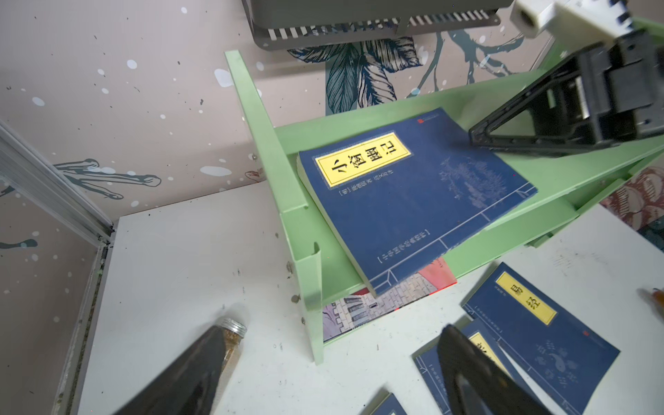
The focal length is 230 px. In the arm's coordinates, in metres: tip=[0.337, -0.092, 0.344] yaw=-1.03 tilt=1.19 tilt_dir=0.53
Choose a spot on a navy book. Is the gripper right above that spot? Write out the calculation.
Navy book: at (406, 191)
Going straight down, the gripper lands at: (324, 401)
Offset right in the image ~ 0.069 m
Offset up in the image ~ 0.117 m
Image right, in the arm's axes = (cos(yaw), sin(yaw)) = (cos(-1.03), sin(-1.03)) = (0.515, -0.857)
Image up, in the arm's axes = (-sin(yaw), cos(yaw)) = (0.857, 0.515)
Move = offset right * image right + offset up * image up = 0.069 * (0.515, -0.857) + 0.117 * (0.857, 0.515) = (0.136, 0.001) m
Target = tip + move = (0.337, -0.092) + (0.136, 0.001) = (0.473, -0.091) m
Length of the move = sqrt(0.136**2 + 0.001**2) = 0.136 m
Lined up (within 0.02 m)? 0.136 >= 0.02, so no
